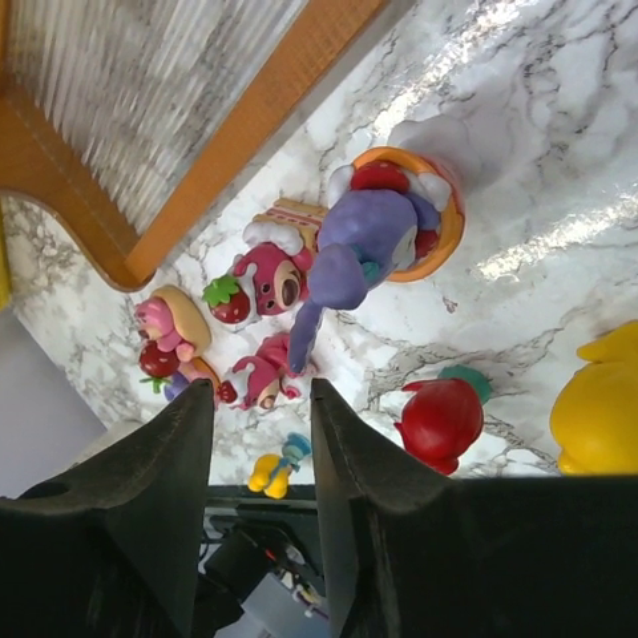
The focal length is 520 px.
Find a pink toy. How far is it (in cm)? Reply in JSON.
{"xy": [257, 379], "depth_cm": 31.6}
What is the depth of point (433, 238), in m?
0.176
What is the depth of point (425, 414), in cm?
23.4
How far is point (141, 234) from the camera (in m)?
0.391
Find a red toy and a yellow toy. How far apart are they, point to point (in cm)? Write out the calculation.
Red toy: at (440, 425), depth ≈ 22.9 cm
Yellow toy: at (620, 412), depth ≈ 16.5 cm
Difference across the image ≈ 4.2 cm
Depth difference = 22.9 - 16.5 = 6.4 cm
Straight-line distance = √(difference across the image² + depth difference²) = √(4.2² + 6.4²) = 7.7 cm
